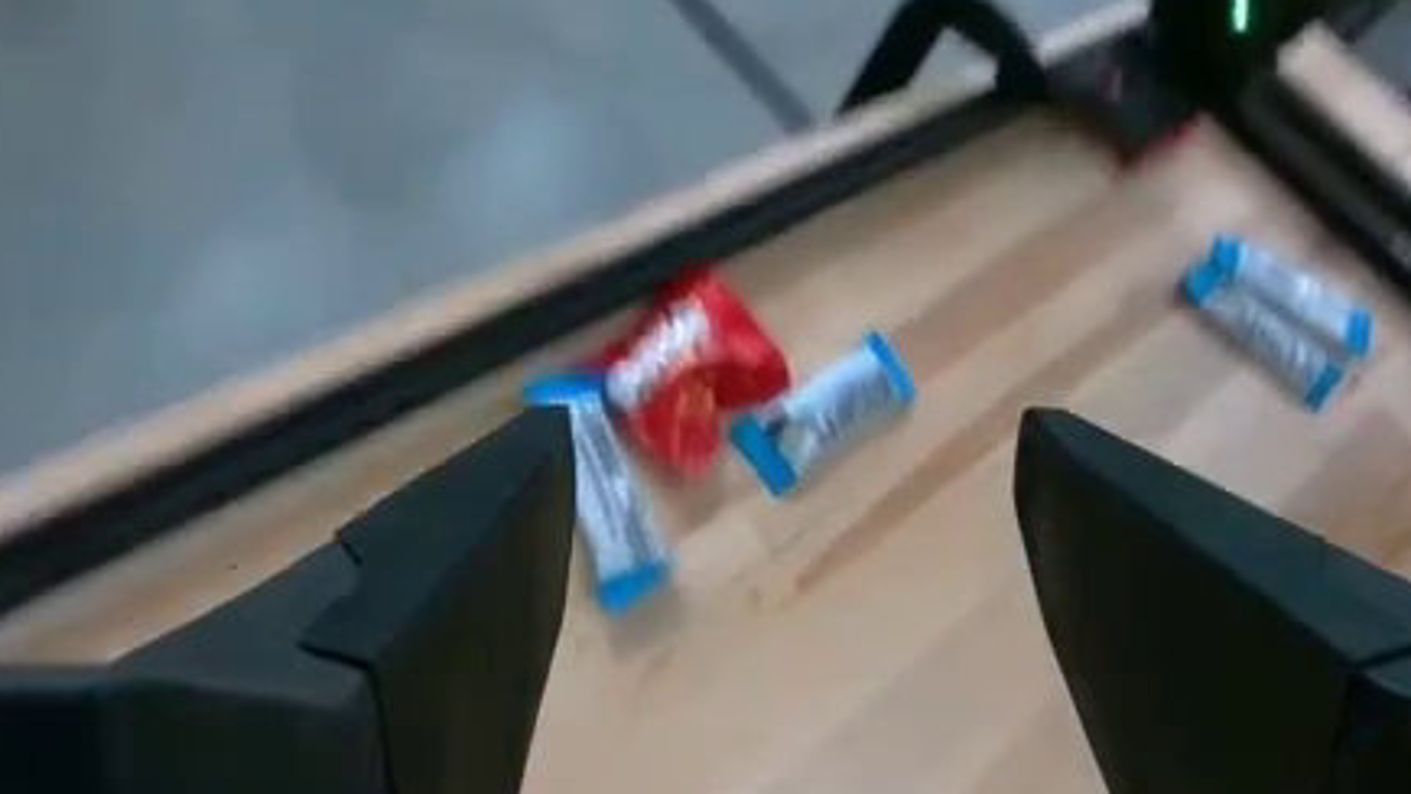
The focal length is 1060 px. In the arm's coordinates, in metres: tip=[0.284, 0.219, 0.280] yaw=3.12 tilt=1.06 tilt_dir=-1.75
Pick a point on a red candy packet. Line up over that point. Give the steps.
Red candy packet: at (694, 366)
Spot straight below the gripper: below the image
Gap right in the image ≈ 0.052 m
Gap up in the image ≈ 0.195 m
Image right, in the arm's axes = (cos(yaw), sin(yaw)) = (cos(3.12), sin(3.12)) = (-1.000, 0.022)
Image up, in the arm's axes = (-sin(yaw), cos(yaw)) = (-0.022, -1.000)
Move = gap right * image right + gap up * image up = 0.052 * (-1.000, 0.022) + 0.195 * (-0.022, -1.000) = (-0.056, -0.194) m
Goal = tip + move = (0.284, 0.219) + (-0.056, -0.194) = (0.228, 0.025) m
Distance to move = sqrt((-0.056)^2 + (-0.194)^2) = 0.202 m
Already lined up (within 0.02 m)? 0.202 >= 0.02, so no
